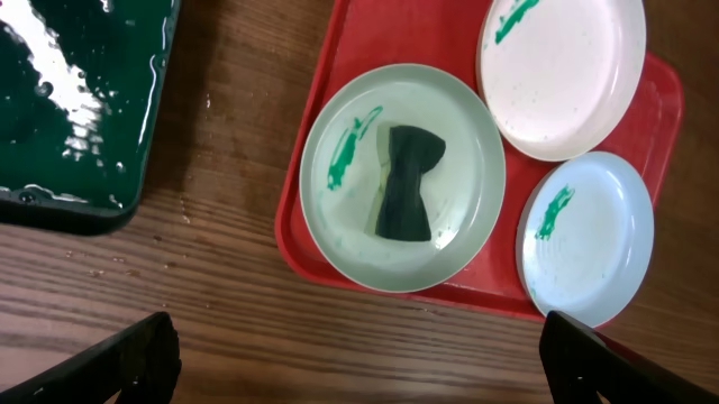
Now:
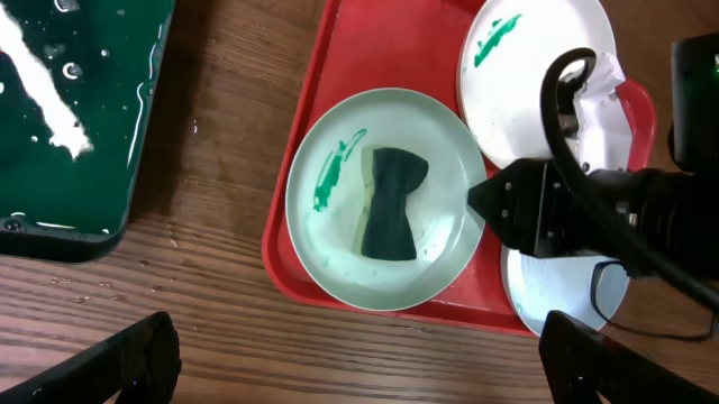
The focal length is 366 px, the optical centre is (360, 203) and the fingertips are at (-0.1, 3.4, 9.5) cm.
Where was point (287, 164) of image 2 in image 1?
[301, 141]
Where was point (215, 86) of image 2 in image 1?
[228, 60]
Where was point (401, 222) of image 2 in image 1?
[417, 203]
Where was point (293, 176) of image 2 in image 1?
[307, 154]
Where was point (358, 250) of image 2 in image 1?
[373, 231]
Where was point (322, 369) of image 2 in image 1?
[333, 349]
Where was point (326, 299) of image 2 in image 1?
[338, 278]
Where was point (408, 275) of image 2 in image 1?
[422, 257]
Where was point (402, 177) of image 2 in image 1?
[419, 157]
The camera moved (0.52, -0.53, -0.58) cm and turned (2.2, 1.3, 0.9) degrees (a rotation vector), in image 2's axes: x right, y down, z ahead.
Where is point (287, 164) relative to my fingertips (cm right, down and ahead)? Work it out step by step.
Match in image 1: (301, 141)
Lens distortion: small
Without the rotation = (301, 141) rotated by (-2.2, -1.3, -0.9) degrees = (292, 156)
Disparity in y = 156 - 164 = -8 px, too small to triangulate
Depth ≈ 28.5 cm
Right of the camera = (x - centre x) * depth / focal length = (287 - 360) * 28.5 / 366 = -5.7 cm
Down from the camera = (y - centre y) * depth / focal length = (164 - 203) * 28.5 / 366 = -3.0 cm
From the fingertips = (right, down, depth) - fingertips = (-5.7, -3.0, 28.5) - (-0.1, 3.4, 9.5) = (-5.6, -6.4, 19.0) cm
Is that point where the fingertips would close? no
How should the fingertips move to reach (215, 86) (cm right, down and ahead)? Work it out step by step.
Match in image 1: (228, 60)
Lens distortion: small
Without the rotation = (228, 60) rotated by (-2.2, -1.3, -0.9) degrees = (218, 77)
Disparity in y = 77 - 86 = -9 px, too small to triangulate
Depth ≈ 26.7 cm
Right of the camera = (x - centre x) * depth / focal length = (215 - 360) * 26.7 / 366 = -10.6 cm
Down from the camera = (y - centre y) * depth / focal length = (86 - 203) * 26.7 / 366 = -8.5 cm
From the fingertips = (right, down, depth) - fingertips = (-10.6, -8.5, 26.7) - (-0.1, 3.4, 9.5) = (-10.5, -11.9, 17.2) cm
Is that point where the fingertips would close? no
